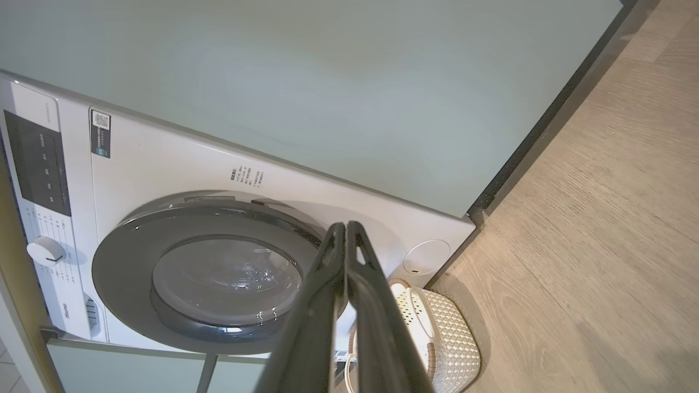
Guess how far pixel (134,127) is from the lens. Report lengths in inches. Roughly 13.9in.
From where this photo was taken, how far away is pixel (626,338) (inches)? Roughly 13.0in.
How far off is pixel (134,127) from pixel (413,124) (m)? Roughly 0.399m.
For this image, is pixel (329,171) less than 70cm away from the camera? Yes.
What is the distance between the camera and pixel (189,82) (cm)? Roughly 33.7cm.
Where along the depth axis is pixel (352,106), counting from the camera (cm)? Roughly 39.0cm.
